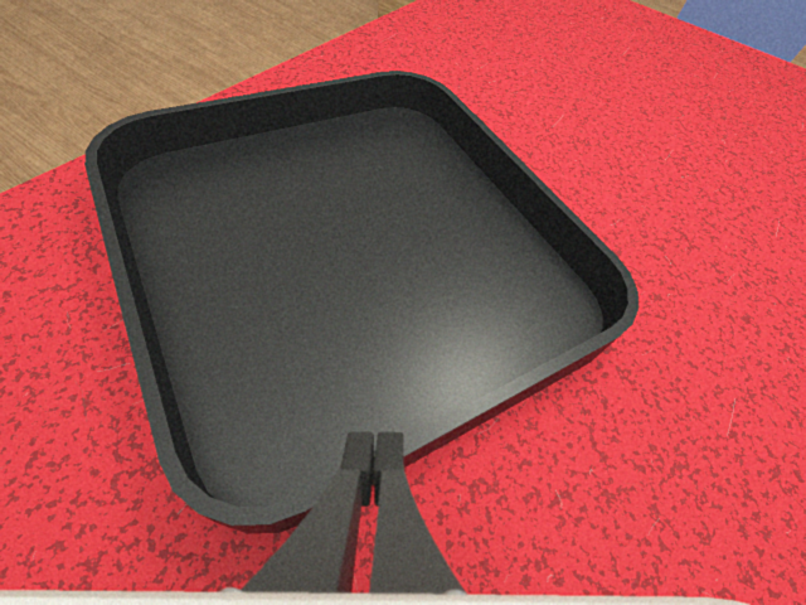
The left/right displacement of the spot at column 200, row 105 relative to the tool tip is 144 millimeters to the left.
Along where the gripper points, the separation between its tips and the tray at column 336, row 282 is 155 millimeters.
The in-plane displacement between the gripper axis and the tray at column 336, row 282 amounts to 37 millimeters to the left and 8 millimeters up.
